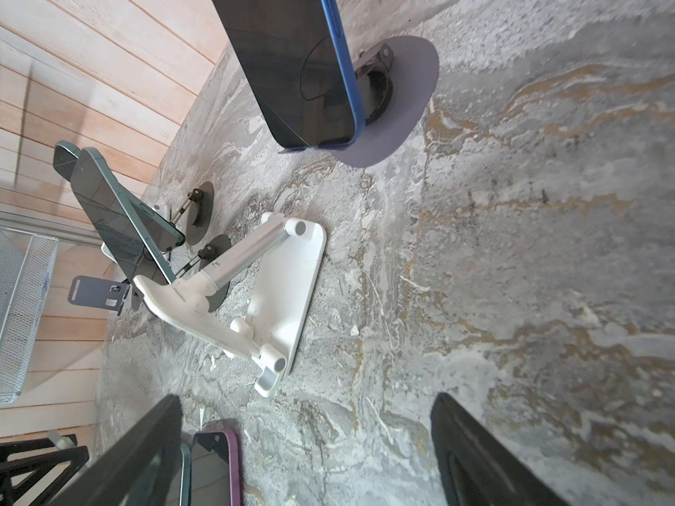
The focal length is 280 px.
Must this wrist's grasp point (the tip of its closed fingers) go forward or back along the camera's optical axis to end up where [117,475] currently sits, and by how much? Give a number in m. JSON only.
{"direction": "back", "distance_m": 0.037}

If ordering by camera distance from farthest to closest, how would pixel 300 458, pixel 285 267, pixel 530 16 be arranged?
pixel 285 267
pixel 300 458
pixel 530 16

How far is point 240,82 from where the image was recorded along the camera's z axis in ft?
1.18

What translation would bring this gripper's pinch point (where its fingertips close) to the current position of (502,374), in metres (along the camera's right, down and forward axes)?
(0.078, -0.003, 0.029)

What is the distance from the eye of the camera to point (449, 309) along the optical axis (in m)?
0.14

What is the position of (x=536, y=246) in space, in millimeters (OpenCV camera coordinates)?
(79, -3, 124)

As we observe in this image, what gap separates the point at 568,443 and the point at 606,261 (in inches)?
2.37

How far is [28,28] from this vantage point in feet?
1.17

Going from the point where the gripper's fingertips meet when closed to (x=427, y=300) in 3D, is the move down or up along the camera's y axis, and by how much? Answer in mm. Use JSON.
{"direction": "up", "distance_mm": 26}

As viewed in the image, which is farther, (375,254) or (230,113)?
(230,113)

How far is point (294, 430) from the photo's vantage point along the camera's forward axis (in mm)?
188

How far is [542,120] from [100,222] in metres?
0.33

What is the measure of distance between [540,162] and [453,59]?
0.08 metres

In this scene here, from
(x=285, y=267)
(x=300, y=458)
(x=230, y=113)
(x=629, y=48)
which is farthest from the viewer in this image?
(x=230, y=113)

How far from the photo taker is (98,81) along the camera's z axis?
436mm

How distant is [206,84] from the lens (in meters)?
0.46

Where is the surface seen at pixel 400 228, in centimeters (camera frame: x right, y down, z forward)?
(3.4, -1.3, 16.6)

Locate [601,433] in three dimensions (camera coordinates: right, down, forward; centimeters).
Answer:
(8.5, 5.5, 10.4)

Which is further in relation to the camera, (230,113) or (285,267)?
(230,113)

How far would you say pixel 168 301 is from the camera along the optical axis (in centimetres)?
13.8

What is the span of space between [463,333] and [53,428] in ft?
2.95

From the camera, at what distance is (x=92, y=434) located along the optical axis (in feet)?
1.79

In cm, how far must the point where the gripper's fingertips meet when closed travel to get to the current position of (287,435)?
12.0

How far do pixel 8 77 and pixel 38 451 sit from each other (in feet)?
1.76

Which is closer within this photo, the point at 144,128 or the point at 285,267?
the point at 285,267

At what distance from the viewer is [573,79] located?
127 millimetres
